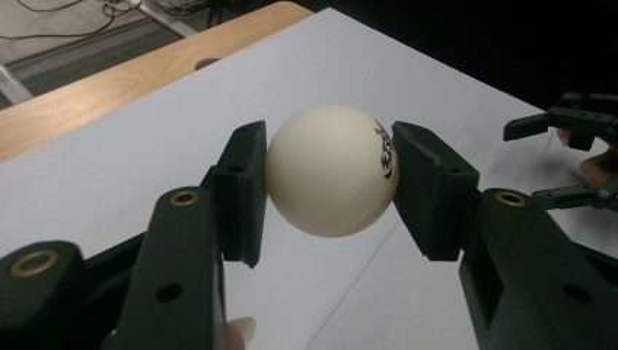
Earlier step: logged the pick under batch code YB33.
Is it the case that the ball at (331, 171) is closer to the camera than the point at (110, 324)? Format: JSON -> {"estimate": false}
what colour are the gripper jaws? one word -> black
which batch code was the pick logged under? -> YB33
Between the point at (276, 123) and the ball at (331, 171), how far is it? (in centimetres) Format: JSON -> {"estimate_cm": 27}
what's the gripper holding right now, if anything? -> a white ball with printed markings
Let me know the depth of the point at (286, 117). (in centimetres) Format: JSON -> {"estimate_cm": 36}
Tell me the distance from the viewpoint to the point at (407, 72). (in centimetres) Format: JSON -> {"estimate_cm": 46}
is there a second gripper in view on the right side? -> yes, at the right edge
